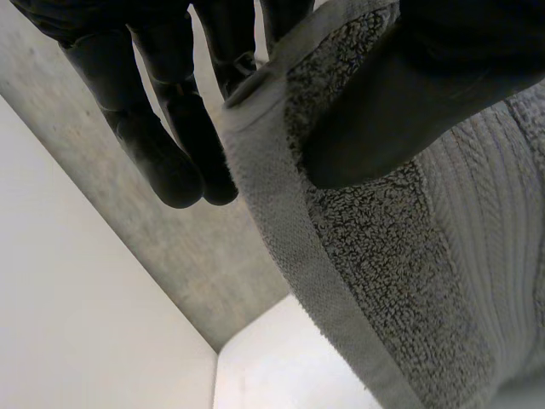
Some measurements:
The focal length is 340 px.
Question: How far off is the spot at (246, 272) from whoever took this picture (m)? Roughly is fine. Tell me briefly.
Answer: 0.74 metres, roughly.

Question: Tell me if the spot at (117, 304) is beyond 1 metre from the camera. Answer yes or no.
Answer: No

Question: Distance of the spot at (250, 314) relative to the spot at (85, 380) (m)? Roughly is fine. Tell me briefly.
Answer: Approximately 0.41 metres.

Question: Who's closer to the camera, the spot at (250, 314) or the spot at (187, 383)? Tell me briefly.
Answer: It looks like the spot at (187, 383) is nearer.

Question: Is the distance from the camera to the spot at (35, 263) greater than the distance to the spot at (268, 312)? Answer yes or no.
Answer: No

